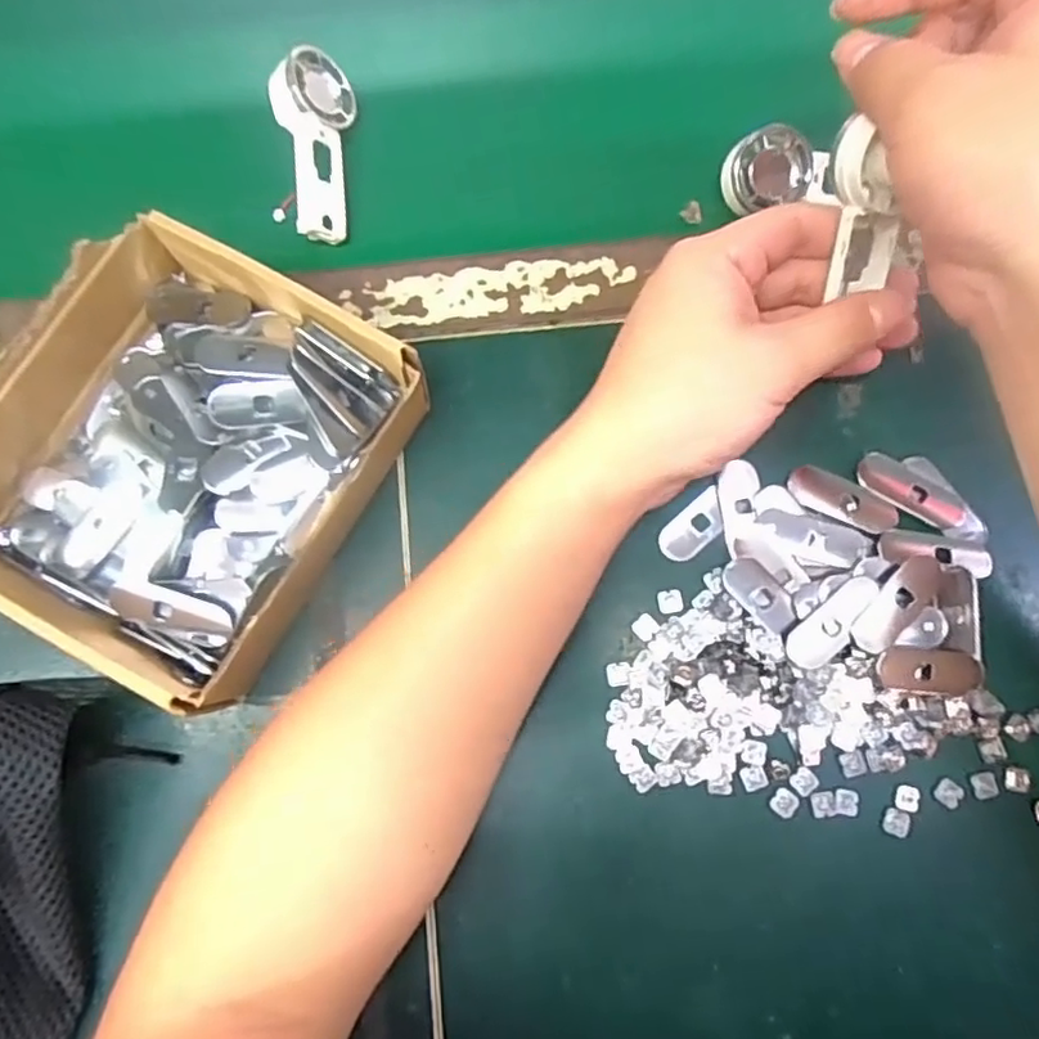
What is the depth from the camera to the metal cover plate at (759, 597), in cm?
32.9
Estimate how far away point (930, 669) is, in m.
0.318
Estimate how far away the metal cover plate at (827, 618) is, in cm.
32.2
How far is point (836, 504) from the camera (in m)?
0.338
